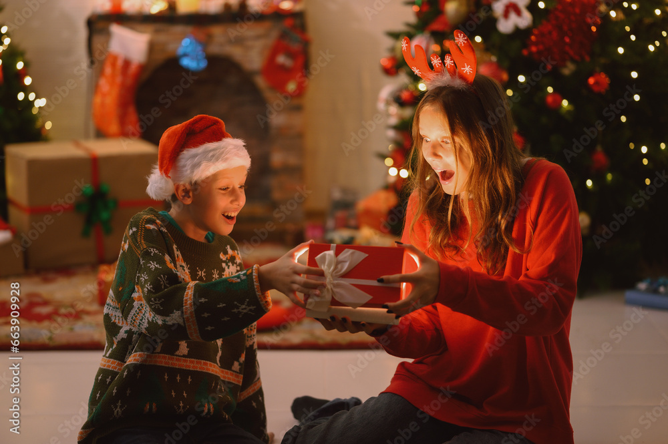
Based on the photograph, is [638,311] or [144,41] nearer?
[638,311]

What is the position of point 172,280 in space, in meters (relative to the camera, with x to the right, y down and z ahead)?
(-0.34, 0.12, 1.36)

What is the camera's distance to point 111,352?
1463 millimetres

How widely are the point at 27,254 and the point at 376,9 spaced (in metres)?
2.89

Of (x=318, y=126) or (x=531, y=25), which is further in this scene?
(x=318, y=126)

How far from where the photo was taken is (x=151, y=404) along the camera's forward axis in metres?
1.40

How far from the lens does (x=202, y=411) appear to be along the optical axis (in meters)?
1.45

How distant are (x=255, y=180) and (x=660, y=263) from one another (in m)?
2.77

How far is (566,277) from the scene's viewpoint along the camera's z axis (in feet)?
4.45

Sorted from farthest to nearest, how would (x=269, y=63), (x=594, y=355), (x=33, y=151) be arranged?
(x=269, y=63)
(x=33, y=151)
(x=594, y=355)

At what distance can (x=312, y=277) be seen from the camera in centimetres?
133

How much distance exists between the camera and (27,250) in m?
3.59

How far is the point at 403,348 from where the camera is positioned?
60.1 inches

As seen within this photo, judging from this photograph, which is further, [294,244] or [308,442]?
[294,244]

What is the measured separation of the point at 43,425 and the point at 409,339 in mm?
1201

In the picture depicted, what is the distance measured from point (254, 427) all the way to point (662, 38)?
2755 millimetres

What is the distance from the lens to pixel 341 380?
2.32 meters

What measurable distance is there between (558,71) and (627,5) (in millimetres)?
482

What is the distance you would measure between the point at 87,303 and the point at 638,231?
275cm

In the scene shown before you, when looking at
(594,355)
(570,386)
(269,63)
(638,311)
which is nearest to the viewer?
(570,386)

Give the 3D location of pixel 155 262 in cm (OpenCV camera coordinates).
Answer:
(-38, 9, 138)

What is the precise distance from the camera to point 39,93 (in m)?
4.69

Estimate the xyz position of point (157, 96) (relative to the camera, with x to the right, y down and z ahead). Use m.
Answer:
(-1.27, -0.90, 4.61)
